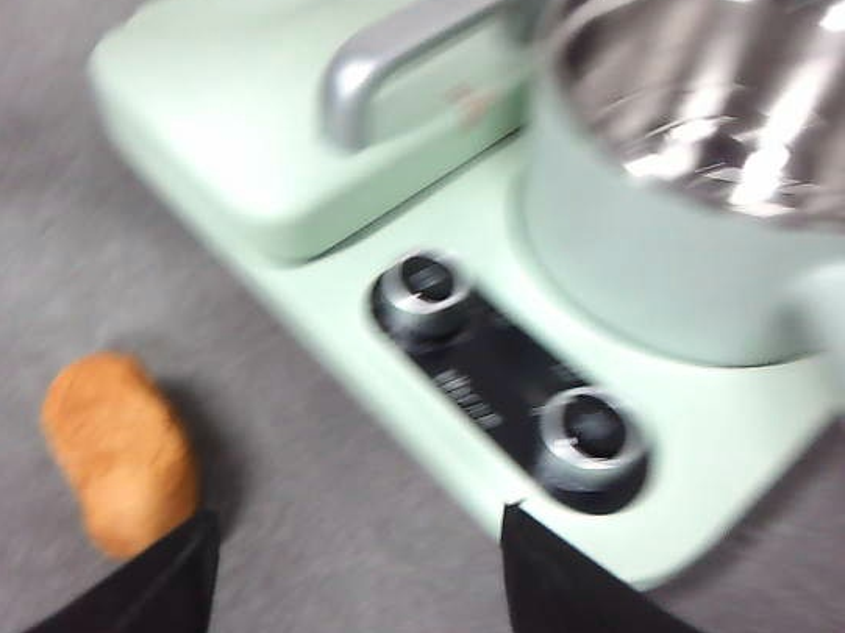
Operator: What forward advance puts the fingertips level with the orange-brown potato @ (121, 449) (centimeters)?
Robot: 14.4 centimeters
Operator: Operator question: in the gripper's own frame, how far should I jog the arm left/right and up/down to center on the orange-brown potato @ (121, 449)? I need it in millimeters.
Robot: left by 94 millimeters, down by 61 millimeters
